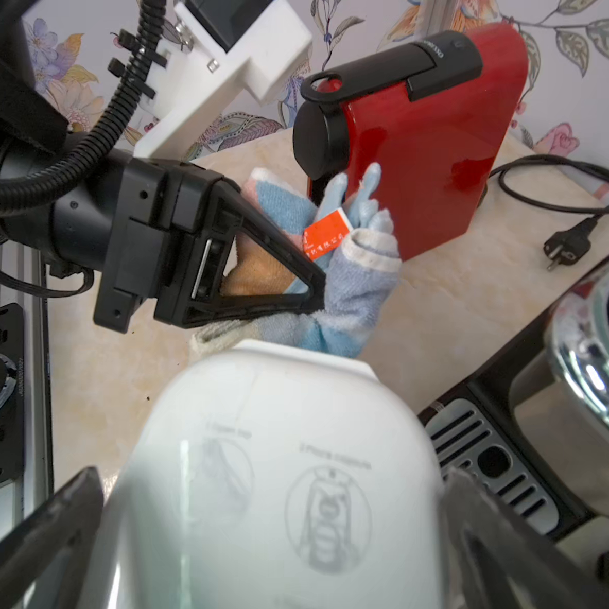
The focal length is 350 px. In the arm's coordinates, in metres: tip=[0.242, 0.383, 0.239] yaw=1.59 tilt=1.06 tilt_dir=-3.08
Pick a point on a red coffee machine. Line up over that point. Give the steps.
Red coffee machine: pixel (413, 108)
Where the gripper would land: (275, 493)
Gap right in the picture ~ 0.105 m
Gap up in the picture ~ 0.258 m
Picture right, in the arm's axes = (cos(yaw), sin(yaw)) = (cos(1.59), sin(1.59)) = (-0.019, 1.000)
Picture up, in the arm's axes = (-sin(yaw), cos(yaw)) = (-1.000, -0.019)
Move = gap right * picture right + gap up * picture up = 0.105 * (-0.019, 1.000) + 0.258 * (-1.000, -0.019) = (-0.260, 0.100) m
Goal = tip + move = (0.242, 0.383) + (-0.260, 0.100) = (-0.018, 0.483) m
Distance to move = sqrt((-0.260)**2 + 0.100**2) = 0.279 m
Already lined up (within 0.02 m)? 0.279 >= 0.02, so no
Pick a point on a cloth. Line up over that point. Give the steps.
Cloth: pixel (361, 266)
Where the gripper would land: (275, 493)
Gap right in the picture ~ 0.038 m
Gap up in the picture ~ 0.086 m
Picture right, in the arm's axes = (cos(yaw), sin(yaw)) = (cos(1.59), sin(1.59)) = (-0.019, 1.000)
Picture up, in the arm's axes = (-sin(yaw), cos(yaw)) = (-1.000, -0.019)
Move = gap right * picture right + gap up * picture up = 0.038 * (-0.019, 1.000) + 0.086 * (-1.000, -0.019) = (-0.087, 0.036) m
Goal = tip + move = (0.242, 0.383) + (-0.087, 0.036) = (0.155, 0.419) m
Distance to move = sqrt((-0.087)**2 + 0.036**2) = 0.094 m
Already lined up (within 0.02 m)? 0.094 >= 0.02, so no
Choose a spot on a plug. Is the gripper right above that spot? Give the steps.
Plug: pixel (567, 245)
Where the gripper would land: (275, 493)
Gap right in the picture ~ 0.313 m
Gap up in the picture ~ 0.252 m
Picture right, in the arm's axes = (cos(yaw), sin(yaw)) = (cos(1.59), sin(1.59)) = (-0.019, 1.000)
Picture up, in the arm's axes = (-sin(yaw), cos(yaw)) = (-1.000, -0.019)
Move = gap right * picture right + gap up * picture up = 0.313 * (-0.019, 1.000) + 0.252 * (-1.000, -0.019) = (-0.258, 0.308) m
Goal = tip + move = (0.242, 0.383) + (-0.258, 0.308) = (-0.016, 0.691) m
Distance to move = sqrt((-0.258)**2 + 0.308**2) = 0.402 m
Lined up (within 0.02 m)? 0.402 >= 0.02, so no
